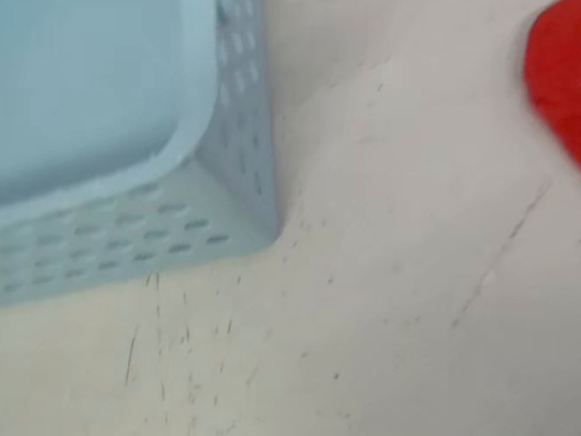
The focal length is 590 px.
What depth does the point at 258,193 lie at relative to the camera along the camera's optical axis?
0.203 metres

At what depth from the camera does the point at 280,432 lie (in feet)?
0.638

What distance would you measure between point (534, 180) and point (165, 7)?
0.601ft

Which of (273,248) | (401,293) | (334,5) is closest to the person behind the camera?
(401,293)

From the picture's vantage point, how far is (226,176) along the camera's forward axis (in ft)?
0.564

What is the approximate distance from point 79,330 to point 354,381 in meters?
0.119

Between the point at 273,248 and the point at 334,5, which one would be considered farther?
the point at 334,5

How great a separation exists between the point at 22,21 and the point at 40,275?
162mm

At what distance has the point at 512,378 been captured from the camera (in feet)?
0.582

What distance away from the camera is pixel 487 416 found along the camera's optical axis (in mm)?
175

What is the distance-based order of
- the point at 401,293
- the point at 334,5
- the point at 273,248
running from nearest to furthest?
the point at 401,293
the point at 273,248
the point at 334,5

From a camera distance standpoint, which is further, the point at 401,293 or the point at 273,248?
the point at 273,248

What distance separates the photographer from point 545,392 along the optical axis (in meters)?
0.173

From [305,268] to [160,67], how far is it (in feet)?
0.389

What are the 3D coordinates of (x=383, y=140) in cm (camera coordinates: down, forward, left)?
(-2.6, 22.2, -3.4)

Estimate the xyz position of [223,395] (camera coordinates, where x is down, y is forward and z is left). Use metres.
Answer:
(0.060, 0.206, 0.025)

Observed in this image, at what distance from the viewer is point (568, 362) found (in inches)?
6.85

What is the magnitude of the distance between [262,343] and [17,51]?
0.209 metres

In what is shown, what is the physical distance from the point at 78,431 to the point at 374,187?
0.144m

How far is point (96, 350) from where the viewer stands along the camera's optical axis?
0.232 metres

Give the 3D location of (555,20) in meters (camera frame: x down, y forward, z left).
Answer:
(-0.060, 0.203, -0.087)

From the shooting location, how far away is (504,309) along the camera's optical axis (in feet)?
0.609
